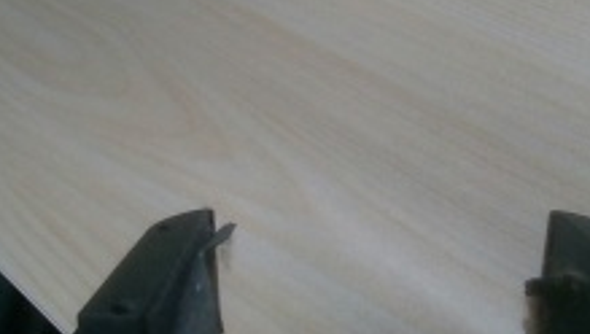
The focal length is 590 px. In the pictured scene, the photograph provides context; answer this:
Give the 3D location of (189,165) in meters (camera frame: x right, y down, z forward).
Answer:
(-0.030, 0.000, 0.170)

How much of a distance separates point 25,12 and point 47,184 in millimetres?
80

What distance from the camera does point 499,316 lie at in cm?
12.9

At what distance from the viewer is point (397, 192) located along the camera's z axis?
5.99 inches

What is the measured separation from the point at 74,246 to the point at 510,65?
132mm

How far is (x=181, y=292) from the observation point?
3.21 inches

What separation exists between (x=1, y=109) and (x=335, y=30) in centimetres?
11.1

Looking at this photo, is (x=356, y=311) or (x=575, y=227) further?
(x=356, y=311)

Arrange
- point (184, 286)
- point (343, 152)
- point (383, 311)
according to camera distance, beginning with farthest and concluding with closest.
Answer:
1. point (343, 152)
2. point (383, 311)
3. point (184, 286)

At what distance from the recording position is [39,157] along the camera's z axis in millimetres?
183

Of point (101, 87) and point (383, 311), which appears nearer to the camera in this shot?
point (383, 311)

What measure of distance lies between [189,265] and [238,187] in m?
0.076

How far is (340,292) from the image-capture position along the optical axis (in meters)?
0.140

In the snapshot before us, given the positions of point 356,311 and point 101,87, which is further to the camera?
point 101,87

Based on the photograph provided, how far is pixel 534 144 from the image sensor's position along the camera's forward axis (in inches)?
5.96

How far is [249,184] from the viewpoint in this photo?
0.163 meters

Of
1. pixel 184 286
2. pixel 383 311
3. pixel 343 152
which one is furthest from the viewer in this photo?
pixel 343 152

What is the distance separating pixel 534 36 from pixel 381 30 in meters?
0.045

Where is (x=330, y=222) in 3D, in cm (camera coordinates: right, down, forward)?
(0.9, 1.4, 15.1)

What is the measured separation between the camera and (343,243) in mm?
147

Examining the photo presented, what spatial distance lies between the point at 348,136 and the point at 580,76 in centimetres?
6.6

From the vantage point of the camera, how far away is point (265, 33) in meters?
0.192

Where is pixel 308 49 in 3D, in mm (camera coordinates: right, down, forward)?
(5, -36, 185)
